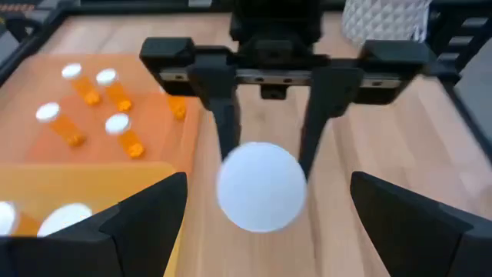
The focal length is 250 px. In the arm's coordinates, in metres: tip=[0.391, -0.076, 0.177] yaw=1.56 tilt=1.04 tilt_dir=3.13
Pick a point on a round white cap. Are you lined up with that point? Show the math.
Round white cap: at (262, 189)
Spot straight below the gripper: (269, 197)
Gap right in the picture ≈ -0.003 m
Gap up in the picture ≈ 0.004 m
Picture right, in the arm's axes = (cos(yaw), sin(yaw)) = (cos(1.56), sin(1.56)) = (0.011, 1.000)
Picture up, in the arm's axes = (-sin(yaw), cos(yaw)) = (-1.000, 0.011)
Move = gap right × picture right + gap up × picture up = -0.003 × (0.011, 1.000) + 0.004 × (-1.000, 0.011) = (-0.004, -0.003) m
Target = tip + move = (0.391, -0.076) + (-0.004, -0.003) = (0.387, -0.079) m
Length of the move = √((-0.004)² + (-0.003)²) = 0.005 m
Lined up (within 0.02 m)? 0.005 < 0.02, so yes
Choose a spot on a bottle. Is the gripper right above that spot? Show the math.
Bottle: at (50, 116)
Spot straight below the gripper: (269, 197)
Gap right in the picture ≈ -0.246 m
Gap up in the picture ≈ 0.155 m
Picture right, in the arm's axes = (cos(yaw), sin(yaw)) = (cos(1.56), sin(1.56)) = (0.011, 1.000)
Picture up, in the arm's axes = (-sin(yaw), cos(yaw)) = (-1.000, 0.011)
Move = gap right × picture right + gap up × picture up = -0.246 × (0.011, 1.000) + 0.155 × (-1.000, 0.011) = (-0.158, -0.244) m
Target = tip + move = (0.391, -0.076) + (-0.158, -0.244) = (0.233, -0.320) m
Length of the move = √((-0.158)² + (-0.244)²) = 0.291 m
Lined up (within 0.02 m)? 0.291 ≥ 0.02, so no
